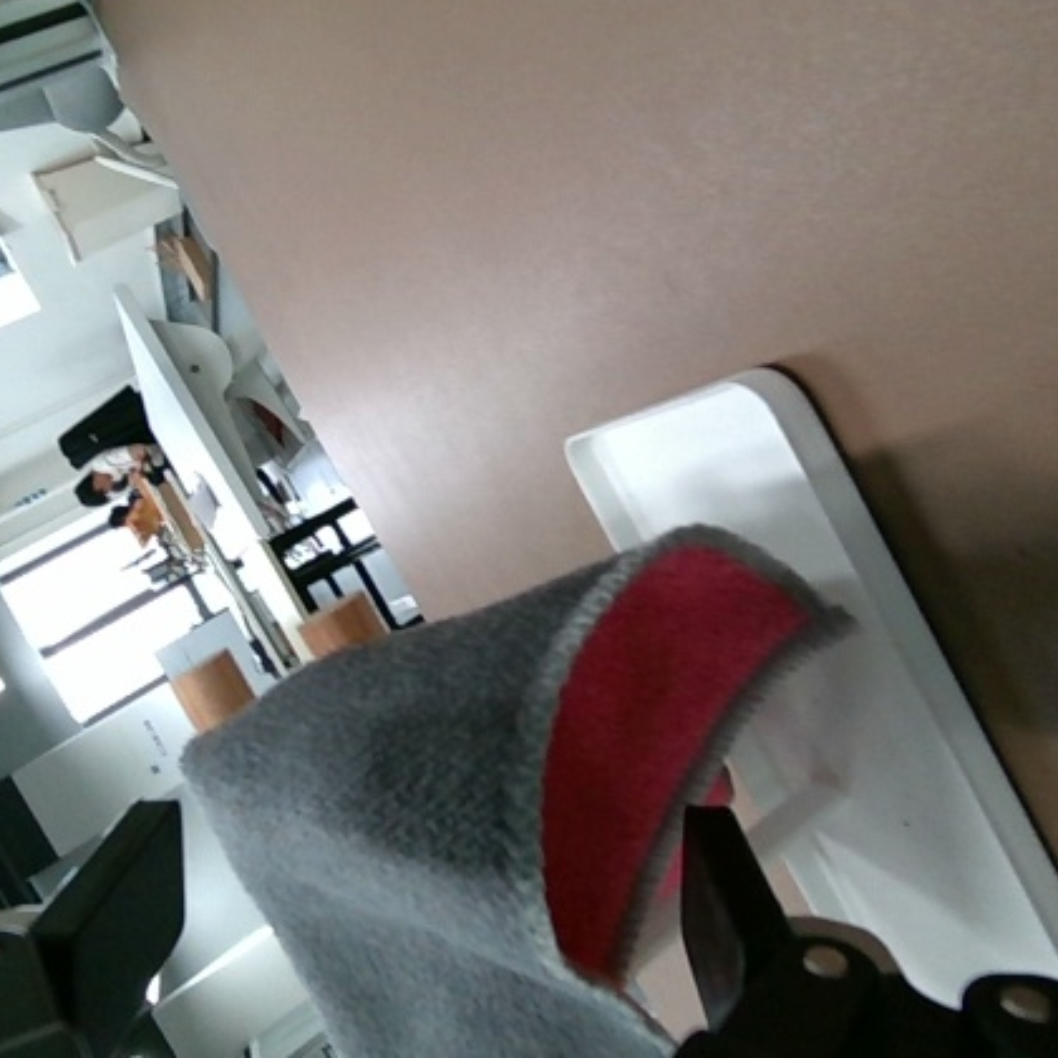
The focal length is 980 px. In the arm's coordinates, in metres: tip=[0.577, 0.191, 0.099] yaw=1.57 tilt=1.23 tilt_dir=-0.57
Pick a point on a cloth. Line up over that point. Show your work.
Cloth: pixel (411, 807)
Going straight down, the gripper lands at: (432, 833)
Gap right in the picture ≈ 0.000 m
Gap up in the picture ≈ 0.025 m
Picture right, in the arm's axes = (cos(yaw), sin(yaw)) = (cos(1.57), sin(1.57)) = (0.001, 1.000)
Picture up, in the arm's axes = (-sin(yaw), cos(yaw)) = (-1.000, 0.001)
Move = gap right × picture right + gap up × picture up = 0.000 × (0.001, 1.000) + 0.025 × (-1.000, 0.001) = (-0.025, 0.000) m
Target = tip + move = (0.577, 0.191) + (-0.025, 0.000) = (0.552, 0.191) m
Distance to move = √((-0.025)² + 0.000²) = 0.025 m
Lined up before the move (within 0.02 m)? 0.025 ≥ 0.02, so no
